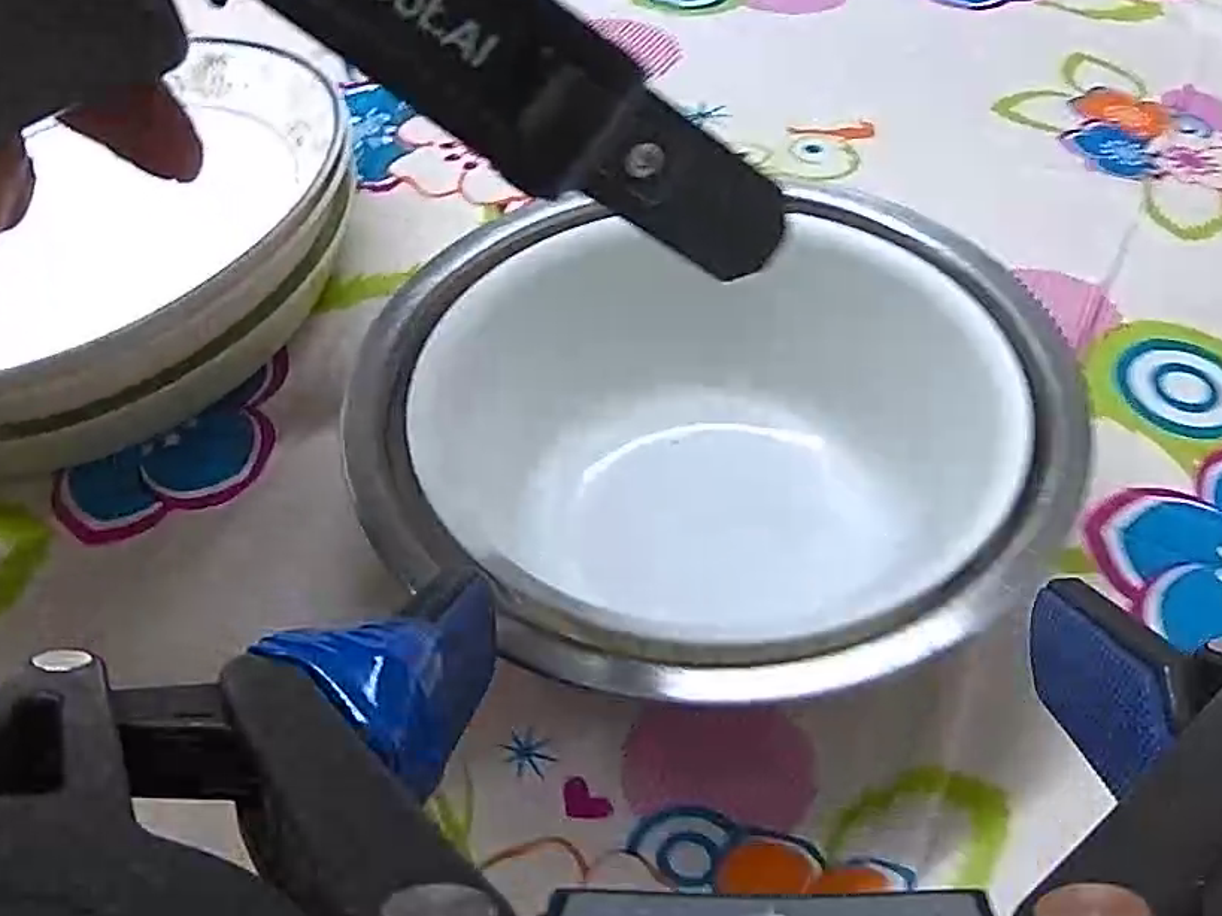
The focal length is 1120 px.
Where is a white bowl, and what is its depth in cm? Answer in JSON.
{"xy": [703, 490], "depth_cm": 25.2}
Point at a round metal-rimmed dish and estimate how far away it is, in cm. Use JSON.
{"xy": [563, 637], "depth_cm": 15.8}
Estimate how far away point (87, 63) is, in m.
0.140
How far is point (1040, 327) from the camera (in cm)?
23.5
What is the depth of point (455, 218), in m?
0.334
